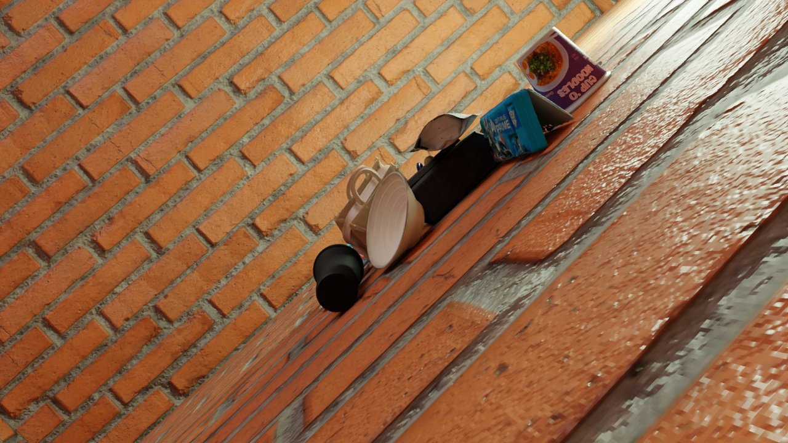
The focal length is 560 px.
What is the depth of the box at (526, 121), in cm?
91.9
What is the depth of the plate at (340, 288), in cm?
129.5
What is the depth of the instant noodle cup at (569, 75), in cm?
95.5
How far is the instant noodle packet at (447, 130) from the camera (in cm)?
112.8
